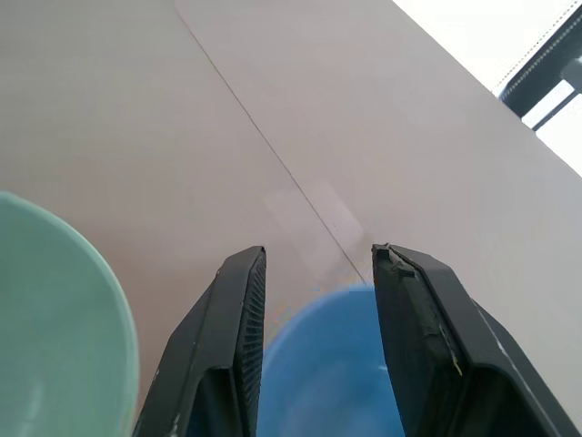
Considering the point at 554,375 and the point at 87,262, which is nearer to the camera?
the point at 87,262

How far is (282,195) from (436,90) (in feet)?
1.001

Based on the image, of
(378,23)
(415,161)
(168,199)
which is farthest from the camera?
(378,23)

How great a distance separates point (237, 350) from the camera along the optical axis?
0.062 m

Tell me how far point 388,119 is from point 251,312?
332mm

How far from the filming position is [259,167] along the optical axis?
259 millimetres

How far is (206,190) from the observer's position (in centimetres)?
23.1

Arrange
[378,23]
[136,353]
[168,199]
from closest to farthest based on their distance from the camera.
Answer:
[136,353], [168,199], [378,23]

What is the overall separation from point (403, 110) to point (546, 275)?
0.682 ft

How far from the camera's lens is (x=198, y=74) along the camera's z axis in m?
0.297

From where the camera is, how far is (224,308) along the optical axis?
0.068 metres

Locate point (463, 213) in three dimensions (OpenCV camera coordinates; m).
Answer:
(0.157, -0.004, 0.315)

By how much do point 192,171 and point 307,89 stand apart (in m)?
0.162

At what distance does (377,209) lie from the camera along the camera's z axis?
278mm

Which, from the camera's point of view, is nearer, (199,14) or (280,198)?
(280,198)

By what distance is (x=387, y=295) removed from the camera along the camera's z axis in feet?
0.272

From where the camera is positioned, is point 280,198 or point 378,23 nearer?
point 280,198

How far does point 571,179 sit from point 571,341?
0.836 feet

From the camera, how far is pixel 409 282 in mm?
73

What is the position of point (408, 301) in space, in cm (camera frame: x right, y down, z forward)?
(2.4, 1.6, 6.9)

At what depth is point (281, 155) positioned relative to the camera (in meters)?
0.275

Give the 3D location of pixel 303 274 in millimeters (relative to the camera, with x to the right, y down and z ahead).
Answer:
(11, 35, 221)
